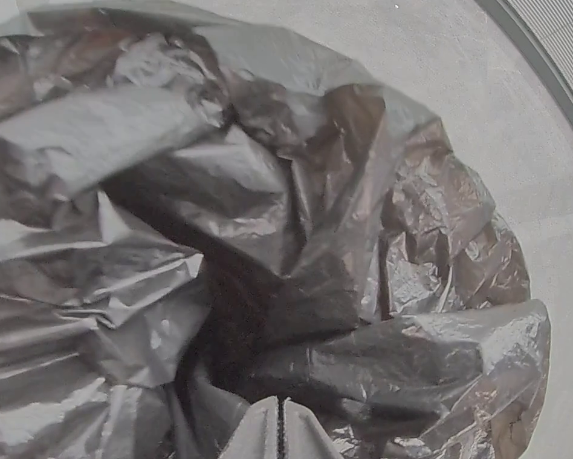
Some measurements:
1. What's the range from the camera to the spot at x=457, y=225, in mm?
109mm
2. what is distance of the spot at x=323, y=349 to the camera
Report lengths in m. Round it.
0.11m
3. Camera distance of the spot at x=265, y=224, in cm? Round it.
11cm
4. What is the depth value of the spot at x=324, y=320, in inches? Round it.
4in
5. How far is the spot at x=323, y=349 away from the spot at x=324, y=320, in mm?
13mm
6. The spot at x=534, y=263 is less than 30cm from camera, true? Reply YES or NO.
NO
